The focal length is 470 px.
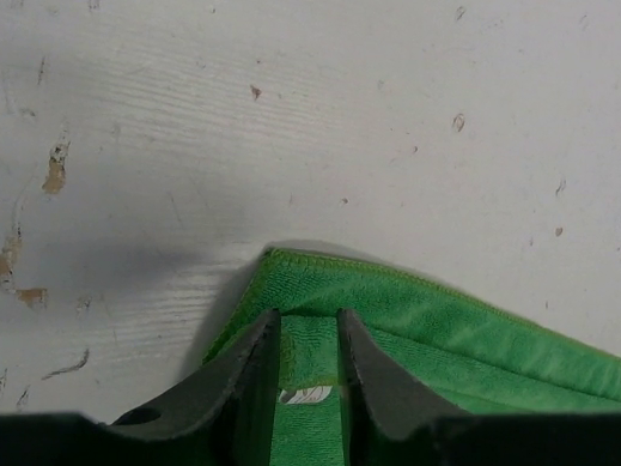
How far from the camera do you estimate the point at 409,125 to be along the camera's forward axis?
199 mm

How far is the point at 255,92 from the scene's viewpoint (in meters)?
0.166

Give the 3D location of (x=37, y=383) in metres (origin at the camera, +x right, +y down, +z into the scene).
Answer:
(-0.091, 0.051, 0.159)

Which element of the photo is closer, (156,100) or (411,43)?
(156,100)

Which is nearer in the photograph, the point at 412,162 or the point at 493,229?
the point at 412,162

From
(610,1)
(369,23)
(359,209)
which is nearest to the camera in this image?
(369,23)

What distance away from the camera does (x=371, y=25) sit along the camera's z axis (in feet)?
0.587

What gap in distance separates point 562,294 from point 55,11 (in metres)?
0.294

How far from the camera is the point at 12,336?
0.152 m

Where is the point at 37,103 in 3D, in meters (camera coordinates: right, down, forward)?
(-0.079, -0.038, 0.139)

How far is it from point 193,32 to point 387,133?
85mm

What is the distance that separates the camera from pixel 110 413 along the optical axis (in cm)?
17.3

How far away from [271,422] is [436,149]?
0.138m

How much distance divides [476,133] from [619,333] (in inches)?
8.88

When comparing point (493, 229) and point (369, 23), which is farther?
point (493, 229)

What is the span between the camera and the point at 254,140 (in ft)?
0.560

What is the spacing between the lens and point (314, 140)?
0.181m

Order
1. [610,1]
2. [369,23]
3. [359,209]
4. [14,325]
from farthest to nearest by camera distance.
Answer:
[610,1] > [359,209] > [369,23] > [14,325]

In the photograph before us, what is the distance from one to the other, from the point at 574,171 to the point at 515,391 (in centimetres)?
13.9

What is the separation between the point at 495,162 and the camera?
228mm

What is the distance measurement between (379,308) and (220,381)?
0.138 m

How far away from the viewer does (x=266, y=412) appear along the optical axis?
0.119 metres

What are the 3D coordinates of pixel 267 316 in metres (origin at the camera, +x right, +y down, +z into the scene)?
(-0.012, 0.024, 0.134)
